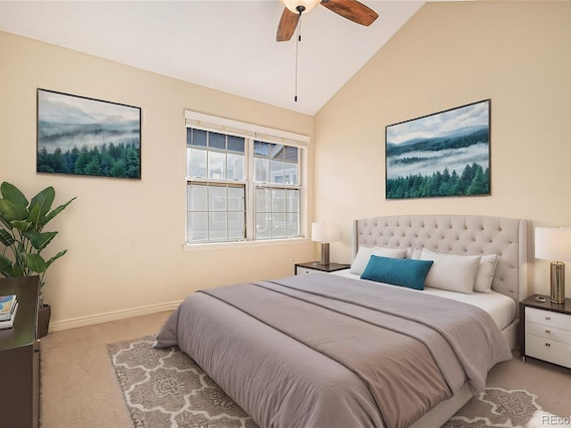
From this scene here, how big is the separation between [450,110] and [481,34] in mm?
731

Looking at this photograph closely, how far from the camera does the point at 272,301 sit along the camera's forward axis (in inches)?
95.0

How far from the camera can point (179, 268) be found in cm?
392

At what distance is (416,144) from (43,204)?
3.88 metres

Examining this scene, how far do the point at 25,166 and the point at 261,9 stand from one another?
2.73 metres

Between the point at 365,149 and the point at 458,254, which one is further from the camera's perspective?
the point at 365,149

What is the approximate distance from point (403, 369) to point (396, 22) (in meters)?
3.81

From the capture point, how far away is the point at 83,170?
10.8ft

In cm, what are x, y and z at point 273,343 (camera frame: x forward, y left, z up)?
(174, 6, -70)

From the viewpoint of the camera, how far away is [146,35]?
323 cm

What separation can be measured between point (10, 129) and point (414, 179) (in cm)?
415

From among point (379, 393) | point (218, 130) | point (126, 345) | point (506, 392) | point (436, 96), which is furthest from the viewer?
point (218, 130)

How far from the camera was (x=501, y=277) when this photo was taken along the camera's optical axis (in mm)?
2960

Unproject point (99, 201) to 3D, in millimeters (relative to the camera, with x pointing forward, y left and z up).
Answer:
(3401, 1988, 134)

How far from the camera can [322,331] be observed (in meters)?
1.84

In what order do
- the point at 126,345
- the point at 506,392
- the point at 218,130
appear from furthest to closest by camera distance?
the point at 218,130 > the point at 126,345 > the point at 506,392

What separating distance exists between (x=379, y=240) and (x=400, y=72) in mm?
2062

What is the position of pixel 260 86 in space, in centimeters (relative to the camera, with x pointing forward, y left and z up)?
(424, 33, 169)

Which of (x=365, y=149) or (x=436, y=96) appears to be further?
(x=365, y=149)

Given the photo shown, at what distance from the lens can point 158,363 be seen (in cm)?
251

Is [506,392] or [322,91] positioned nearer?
[506,392]

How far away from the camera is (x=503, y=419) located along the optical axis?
6.04ft

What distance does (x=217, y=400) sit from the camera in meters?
2.04
